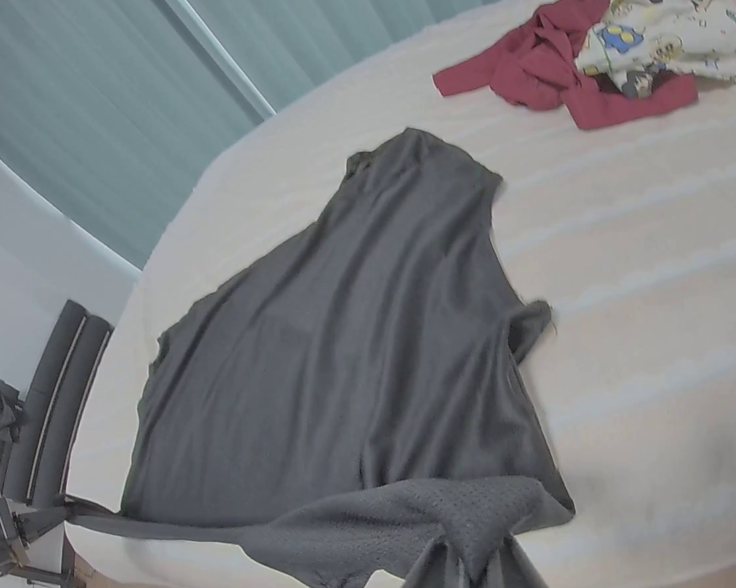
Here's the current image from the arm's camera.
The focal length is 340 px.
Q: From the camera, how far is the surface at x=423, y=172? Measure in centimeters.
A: roughly 40.7 centimeters
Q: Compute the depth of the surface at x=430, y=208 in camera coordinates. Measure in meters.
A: roughly 0.352 meters
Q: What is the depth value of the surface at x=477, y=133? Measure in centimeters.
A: roughly 41.8 centimeters
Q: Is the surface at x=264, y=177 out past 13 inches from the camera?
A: yes
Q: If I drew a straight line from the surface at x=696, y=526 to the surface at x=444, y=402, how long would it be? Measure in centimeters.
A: roughly 17.6 centimeters
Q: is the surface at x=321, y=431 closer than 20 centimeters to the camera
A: no
